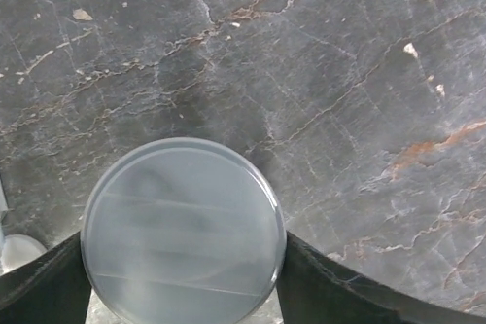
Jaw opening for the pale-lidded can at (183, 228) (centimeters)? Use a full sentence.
The pale-lidded can at (183, 228) is roughly 6.8 centimeters across.
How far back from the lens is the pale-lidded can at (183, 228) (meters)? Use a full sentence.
Along the camera's viewing axis, the pale-lidded can at (183, 228) is 0.124 meters out.
